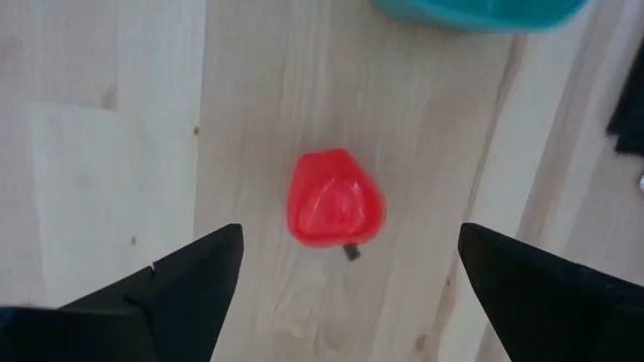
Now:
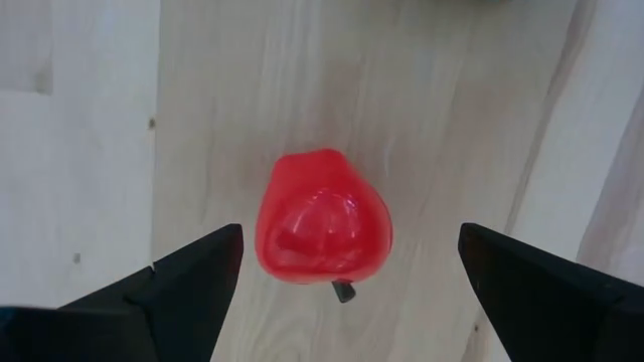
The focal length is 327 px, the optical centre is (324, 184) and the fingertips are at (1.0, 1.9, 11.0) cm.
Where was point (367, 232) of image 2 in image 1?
[369, 208]
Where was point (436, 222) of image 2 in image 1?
[416, 204]
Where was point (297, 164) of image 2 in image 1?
[314, 160]
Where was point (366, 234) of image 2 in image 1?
[368, 209]
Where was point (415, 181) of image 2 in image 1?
[399, 172]
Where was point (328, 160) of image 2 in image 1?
[338, 157]
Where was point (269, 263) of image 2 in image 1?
[298, 233]
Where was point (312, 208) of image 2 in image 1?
[328, 192]
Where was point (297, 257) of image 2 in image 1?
[318, 228]
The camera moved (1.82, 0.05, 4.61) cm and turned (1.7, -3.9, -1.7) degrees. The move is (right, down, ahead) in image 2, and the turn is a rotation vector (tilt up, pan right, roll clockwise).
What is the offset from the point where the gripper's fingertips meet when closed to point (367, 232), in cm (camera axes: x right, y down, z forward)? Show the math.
Match in image 1: (369, 208)
Lens distortion: small
Corrected for the turn = (369, 208) rotated by (-1.7, 3.9, 1.7) degrees = (391, 220)
Disparity in x = 391 - 367 = 24 px
Pixels from centre = 391 - 324 = 67 px
Depth = (focal length × move right - pixels from centre × move ahead) / disparity = (327 × 1.82 - 67 × 4.61) / 24 = (595.14 - 308.87) / 24 = 286.27 / 24 = 11.9 cm
Right of the camera = (x - centre x) × depth / focal length = (367 - 324) × 11.9 / 327 = 1.6 cm
Down from the camera = (y - centre y) × depth / focal length = (232 - 184) × 11.9 / 327 = 1.7 cm
From the fingertips = (right, down, depth) - fingertips = (1.6, 1.7, 11.9) - (1.0, 1.9, 11.0) = (0.6, -0.2, 0.9) cm
Would closing now pinch that exact spot? maybe
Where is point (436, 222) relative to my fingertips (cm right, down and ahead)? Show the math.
Match in image 1: (416, 204)
Lens distortion: small
Corrected for the turn = (416, 204) rotated by (-1.7, 3.9, 1.7) degrees = (440, 217)
Disparity in y = 217 - 222 = -5 px, too small to triangulate
Estimated depth ≈ 16.8 cm
Right of the camera = (x - centre x) × depth / focal length = (436 - 324) × 16.8 / 327 = 5.8 cm
Down from the camera = (y - centre y) × depth / focal length = (222 - 184) × 16.8 / 327 = 2.0 cm
From the fingertips = (right, down, depth) - fingertips = (5.8, 2.0, 16.8) - (1.0, 1.9, 11.0) = (4.8, 0.1, 5.8) cm
Would closing now pinch that exact spot? no
